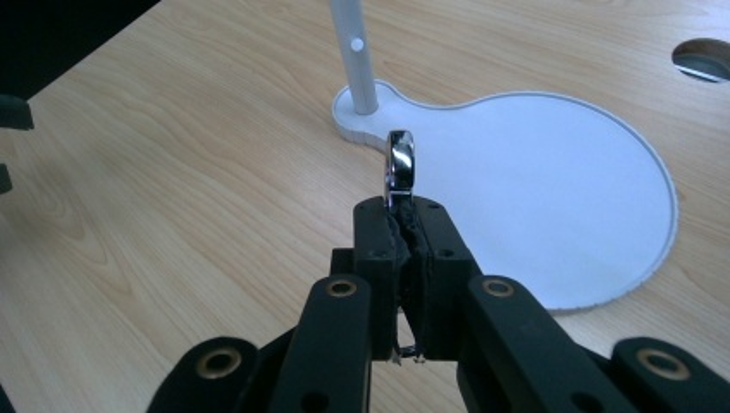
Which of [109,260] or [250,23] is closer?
[109,260]

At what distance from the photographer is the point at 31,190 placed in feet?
1.145

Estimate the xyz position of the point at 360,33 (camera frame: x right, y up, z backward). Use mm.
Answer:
(-2, 114, -246)

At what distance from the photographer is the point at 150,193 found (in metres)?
0.323

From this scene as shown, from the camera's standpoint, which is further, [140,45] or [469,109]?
[140,45]

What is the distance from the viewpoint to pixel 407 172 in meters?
0.105

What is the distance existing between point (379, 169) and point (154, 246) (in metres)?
0.190

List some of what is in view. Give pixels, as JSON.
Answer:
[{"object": "small shiny metal ring", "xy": [400, 160]}]

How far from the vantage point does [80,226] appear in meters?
0.319

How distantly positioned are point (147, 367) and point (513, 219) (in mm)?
265

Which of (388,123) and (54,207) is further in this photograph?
(54,207)

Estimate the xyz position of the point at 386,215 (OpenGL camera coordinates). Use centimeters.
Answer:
(0.6, -0.3, -10.7)

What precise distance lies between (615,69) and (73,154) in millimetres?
499

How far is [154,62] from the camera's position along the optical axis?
1.343ft

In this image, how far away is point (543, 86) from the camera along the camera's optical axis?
0.309 m

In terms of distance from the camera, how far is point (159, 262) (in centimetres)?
28.9

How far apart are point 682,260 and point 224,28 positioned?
1.519 feet

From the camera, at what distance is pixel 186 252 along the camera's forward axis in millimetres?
289
